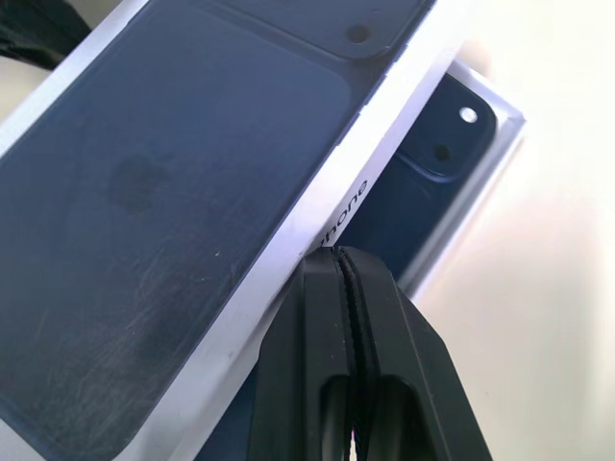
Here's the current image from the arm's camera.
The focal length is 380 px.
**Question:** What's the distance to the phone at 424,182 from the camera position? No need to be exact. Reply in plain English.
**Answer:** It's 14 centimeters away.

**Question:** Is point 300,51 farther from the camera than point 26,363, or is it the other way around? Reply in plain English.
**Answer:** The farther one is point 300,51.

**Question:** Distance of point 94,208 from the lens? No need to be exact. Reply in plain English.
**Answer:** The depth is 9 centimeters.

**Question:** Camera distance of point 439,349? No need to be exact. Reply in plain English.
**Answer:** Close to 6 centimeters.

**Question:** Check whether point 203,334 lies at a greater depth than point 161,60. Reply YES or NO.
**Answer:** NO

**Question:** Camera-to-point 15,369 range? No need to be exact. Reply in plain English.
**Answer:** I'd estimate 8 centimeters.

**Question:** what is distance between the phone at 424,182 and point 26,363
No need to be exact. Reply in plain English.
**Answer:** Just about 13 centimeters.

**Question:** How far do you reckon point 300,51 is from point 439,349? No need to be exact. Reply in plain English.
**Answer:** The distance is about 8 centimeters.

